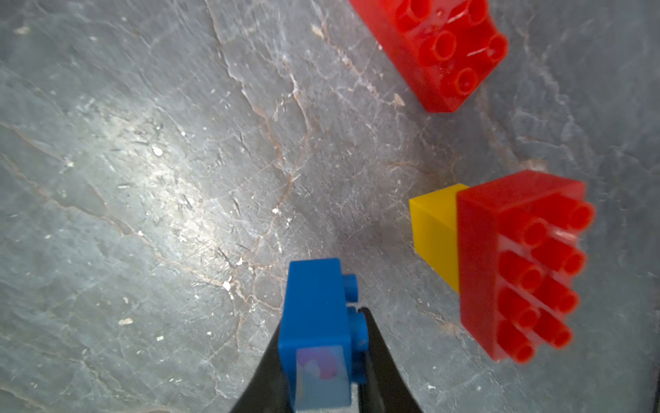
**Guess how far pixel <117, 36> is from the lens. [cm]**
About 8.8 centimetres.

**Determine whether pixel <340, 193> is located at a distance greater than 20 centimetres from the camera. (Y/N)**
N.

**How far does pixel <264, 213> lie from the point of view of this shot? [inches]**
About 4.6 inches.

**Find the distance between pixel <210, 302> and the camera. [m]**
About 0.127 metres.

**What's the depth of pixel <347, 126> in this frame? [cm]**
About 11.2 centimetres.

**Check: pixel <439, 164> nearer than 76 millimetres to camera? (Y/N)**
N.

